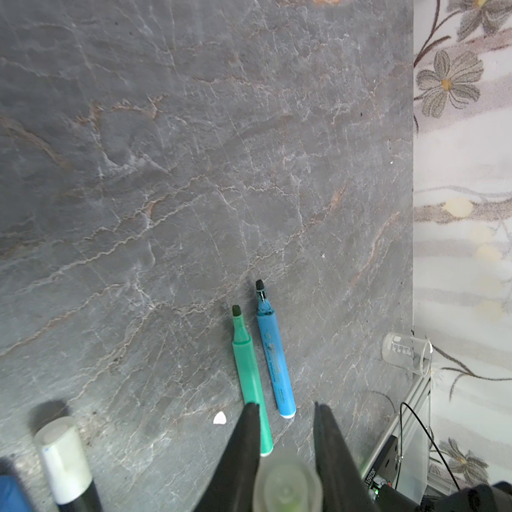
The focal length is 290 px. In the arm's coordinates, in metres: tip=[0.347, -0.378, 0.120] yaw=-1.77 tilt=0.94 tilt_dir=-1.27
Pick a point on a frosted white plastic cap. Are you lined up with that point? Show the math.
Frosted white plastic cap: at (58, 443)
Spot straight below the gripper: (141, 341)
Gap right in the image: about -0.040 m
Gap up in the image: about -0.029 m
Image right, in the arm's axes = (cos(yaw), sin(yaw)) = (cos(-1.77), sin(-1.77)) = (-0.198, -0.980)
Image up, in the arm's axes = (-sin(yaw), cos(yaw)) = (0.980, -0.198)
Move = gap right * image right + gap up * image up = -0.040 * (-0.198, -0.980) + (-0.029) * (0.980, -0.198) = (-0.021, 0.045) m
Target = tip + move = (0.347, -0.378) + (-0.021, 0.045) = (0.326, -0.333) m
Distance to move = sqrt((-0.021)^2 + 0.045^2) = 0.050 m
Lined up (within 0.02 m)? 0.050 >= 0.02, so no
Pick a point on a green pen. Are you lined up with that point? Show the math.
Green pen: at (243, 342)
Spot straight below the gripper: (141, 341)
Gap right in the image: about 0.064 m
Gap up in the image: about -0.016 m
Image right, in the arm's axes = (cos(yaw), sin(yaw)) = (cos(-1.77), sin(-1.77)) = (-0.198, -0.980)
Image up, in the arm's axes = (-sin(yaw), cos(yaw)) = (0.980, -0.198)
Move = gap right * image right + gap up * image up = 0.064 * (-0.198, -0.980) + (-0.016) * (0.980, -0.198) = (-0.028, -0.060) m
Target = tip + move = (0.347, -0.378) + (-0.028, -0.060) = (0.319, -0.438) m
Distance to move = sqrt((-0.028)^2 + (-0.060)^2) = 0.066 m
Lined up (within 0.02 m)? 0.066 >= 0.02, so no
